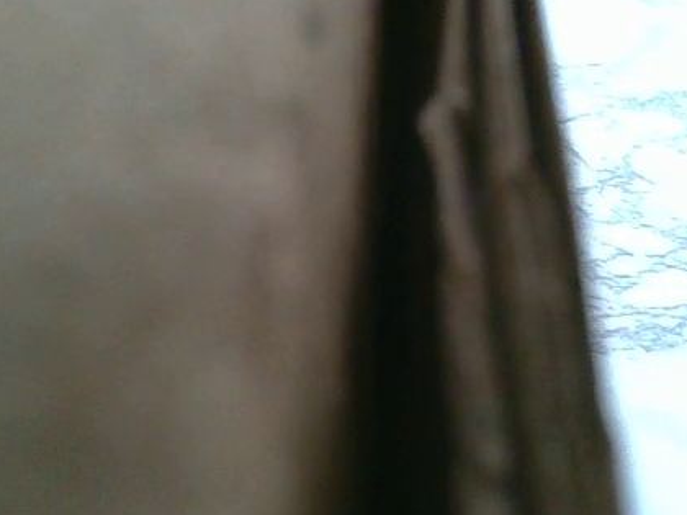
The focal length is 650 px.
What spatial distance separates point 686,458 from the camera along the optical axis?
17.3 centimetres

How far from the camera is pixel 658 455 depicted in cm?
17.3

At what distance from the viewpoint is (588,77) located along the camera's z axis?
27.1 centimetres

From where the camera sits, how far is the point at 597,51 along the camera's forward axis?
0.282 m

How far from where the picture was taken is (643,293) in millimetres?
205

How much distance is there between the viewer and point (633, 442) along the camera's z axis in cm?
17.5

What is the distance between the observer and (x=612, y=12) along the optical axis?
0.985 feet

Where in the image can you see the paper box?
(82, 273)

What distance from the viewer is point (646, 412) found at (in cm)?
18.1
